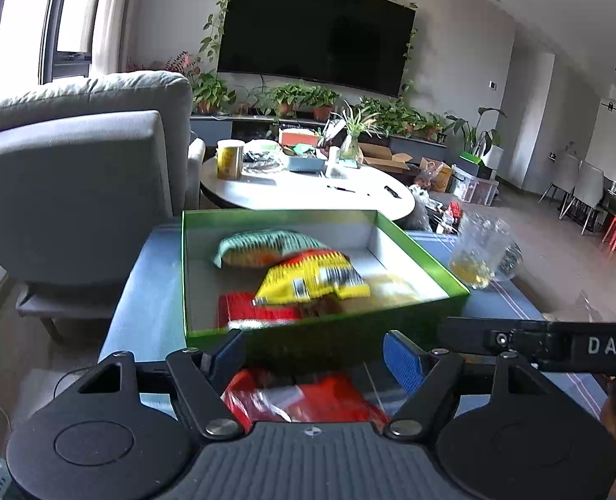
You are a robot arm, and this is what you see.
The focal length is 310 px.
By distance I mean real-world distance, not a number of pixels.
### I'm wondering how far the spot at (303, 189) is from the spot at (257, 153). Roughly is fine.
approx. 288 mm

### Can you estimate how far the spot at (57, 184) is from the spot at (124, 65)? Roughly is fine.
approx. 2017 mm

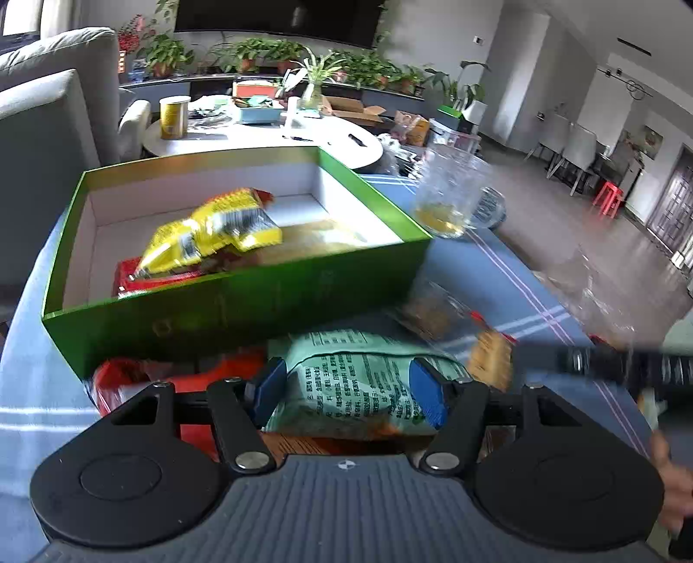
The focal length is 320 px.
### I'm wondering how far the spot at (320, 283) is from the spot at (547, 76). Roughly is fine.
approx. 4965 mm

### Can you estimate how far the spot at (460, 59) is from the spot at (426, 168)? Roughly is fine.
approx. 3333 mm

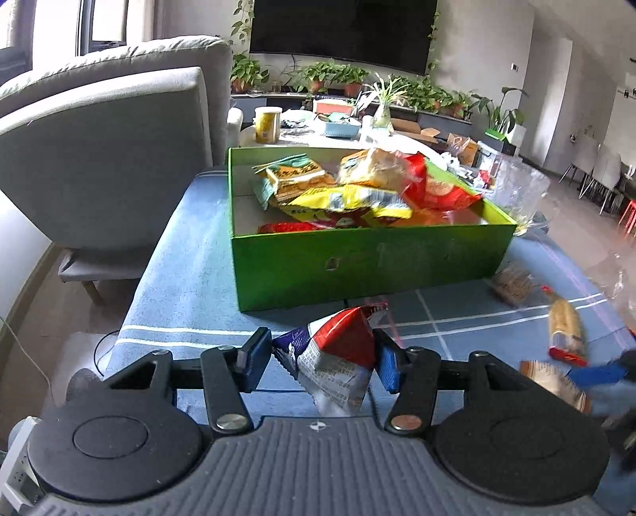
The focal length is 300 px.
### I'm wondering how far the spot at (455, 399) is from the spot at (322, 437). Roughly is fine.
approx. 164 mm

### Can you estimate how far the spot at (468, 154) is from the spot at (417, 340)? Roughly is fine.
approx. 2808 mm

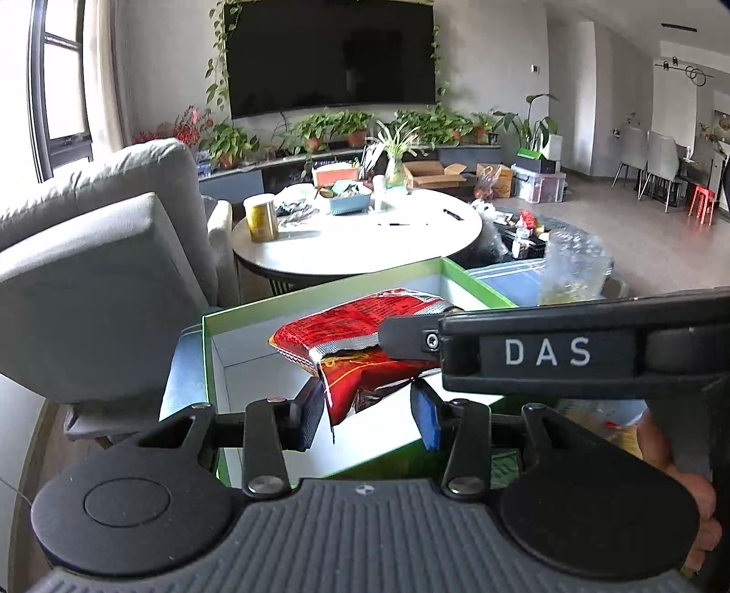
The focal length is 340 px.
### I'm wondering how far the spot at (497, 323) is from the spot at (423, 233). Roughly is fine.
approx. 831 mm

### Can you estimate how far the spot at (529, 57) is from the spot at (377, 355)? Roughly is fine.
approx. 3775 mm

